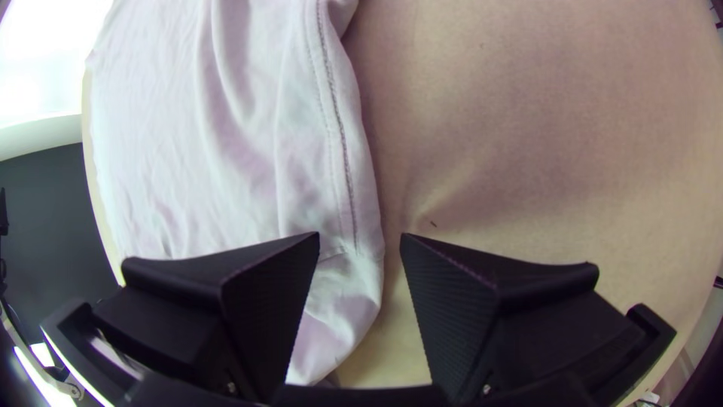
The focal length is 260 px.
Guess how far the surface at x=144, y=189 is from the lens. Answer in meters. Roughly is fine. 0.22 m
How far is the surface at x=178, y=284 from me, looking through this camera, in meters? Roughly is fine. 0.04 m
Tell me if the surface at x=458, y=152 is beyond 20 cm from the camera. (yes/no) no
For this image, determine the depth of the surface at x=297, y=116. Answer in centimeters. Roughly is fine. 11 cm
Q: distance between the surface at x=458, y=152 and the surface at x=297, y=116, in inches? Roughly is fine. 3 in
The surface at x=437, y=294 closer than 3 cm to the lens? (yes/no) no
